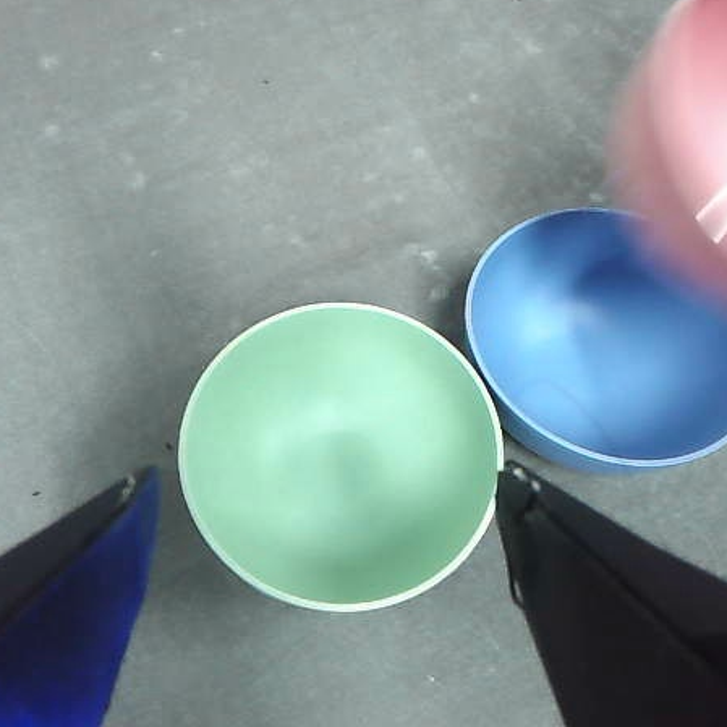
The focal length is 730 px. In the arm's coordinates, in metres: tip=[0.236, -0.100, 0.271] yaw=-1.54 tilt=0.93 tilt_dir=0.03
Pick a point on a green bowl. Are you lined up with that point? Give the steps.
Green bowl: at (340, 431)
Where the gripper would land if it went straight down: (335, 694)
Error right in the picture: about 0.004 m
Error up in the picture: about 0.131 m
Picture right, in the arm's axes = (cos(yaw), sin(yaw)) = (cos(-1.54), sin(-1.54)) = (0.031, -1.000)
Picture up, in the arm's axes = (-sin(yaw), cos(yaw)) = (1.000, 0.031)
Move = error right * picture right + error up * picture up = 0.004 * (0.031, -1.000) + 0.131 * (1.000, 0.031) = (0.131, 0.000) m
Target = tip + move = (0.236, -0.100) + (0.131, 0.000) = (0.367, -0.100) m
Distance to move = sqrt(0.131^2 + 0.000^2) = 0.131 m
Lined up (within 0.02 m)? 0.131 >= 0.02, so no
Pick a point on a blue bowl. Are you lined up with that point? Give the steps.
Blue bowl: at (614, 369)
Where the gripper would land if it went straight down: (335, 694)
Error right in the picture: about 0.162 m
Error up in the picture: about 0.167 m
Picture right, in the arm's axes = (cos(yaw), sin(yaw)) = (cos(-1.54), sin(-1.54)) = (0.031, -1.000)
Picture up, in the arm's axes = (-sin(yaw), cos(yaw)) = (1.000, 0.031)
Move = error right * picture right + error up * picture up = 0.162 * (0.031, -1.000) + 0.167 * (1.000, 0.031) = (0.172, -0.157) m
Target = tip + move = (0.236, -0.100) + (0.172, -0.157) = (0.408, -0.257) m
Distance to move = sqrt(0.172^2 + (-0.157)^2) = 0.233 m
Lined up (within 0.02 m)? 0.233 >= 0.02, so no
